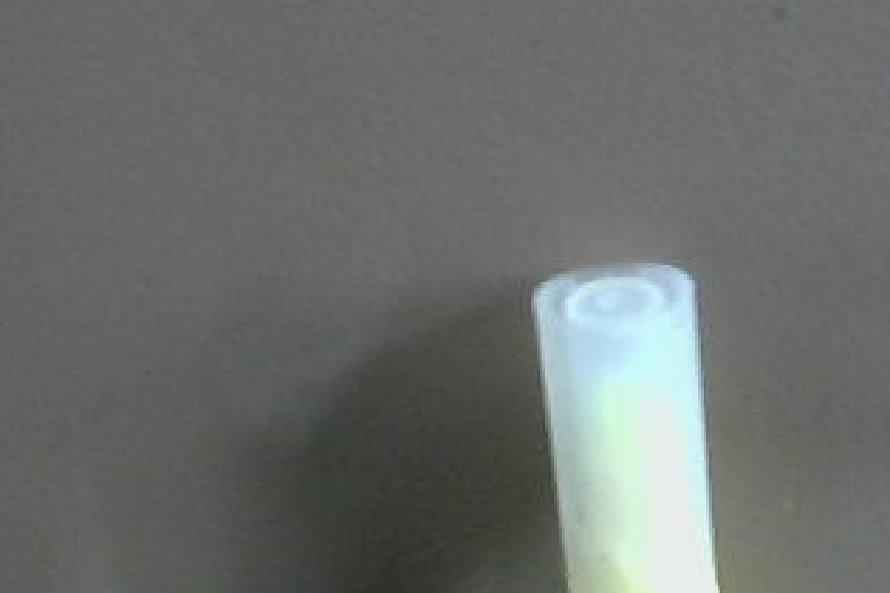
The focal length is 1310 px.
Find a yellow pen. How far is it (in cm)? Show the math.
Location: (620, 323)
Edge pixels: (567, 563), (713, 551)
Size in pixels = sqrt((713 - 567)**2 + (563 - 551)**2) = 146 px
True size ~ 1.5 cm
Distance from the camera = focal length * true size / size in pixels = 1310 * 1.5 / 146 = 13.5 cm
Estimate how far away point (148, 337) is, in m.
0.136
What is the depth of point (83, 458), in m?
0.141
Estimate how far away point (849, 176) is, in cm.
13.0
